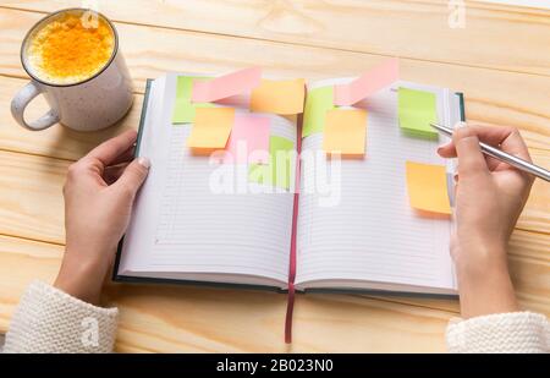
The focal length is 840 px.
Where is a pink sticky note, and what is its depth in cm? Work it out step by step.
Pixel: (226, 86)
Opposite edges: (192, 96), (260, 75)
Size in the image = sqrt((260 - 192)^2 + (96 - 75)^2) = 71 px
Actual size: about 6.8 cm
Depth = focal length * actual size / size in the image = 840 * 6.8 / 71 = 80.5 cm
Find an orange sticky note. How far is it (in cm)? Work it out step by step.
Pixel: (279, 97)
Opposite edges: (251, 99), (304, 93)
Size in the image = sqrt((304 - 251)^2 + (99 - 93)^2) = 53 px
Actual size: about 5.1 cm
Depth = focal length * actual size / size in the image = 840 * 5.1 / 53 = 80.8 cm
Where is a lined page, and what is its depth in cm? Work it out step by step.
Pixel: (373, 211)
Opposite edges: (368, 279), (383, 91)
Size in the image = sqrt((383 - 368)^2 + (279 - 91)^2) = 189 px
Actual size: about 16.6 cm
Depth = focal length * actual size / size in the image = 840 * 16.6 / 189 = 73.8 cm
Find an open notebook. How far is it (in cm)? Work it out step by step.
Pixel: (268, 220)
Opposite edges: (136, 206), (451, 203)
Size in the image = sqrt((451 - 136)^2 + (206 - 203)^2) = 315 px
Actual size: about 27.7 cm
Depth = focal length * actual size / size in the image = 840 * 27.7 / 315 = 73.9 cm
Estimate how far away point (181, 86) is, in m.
0.80
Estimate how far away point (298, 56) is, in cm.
84.7
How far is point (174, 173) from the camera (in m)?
0.76
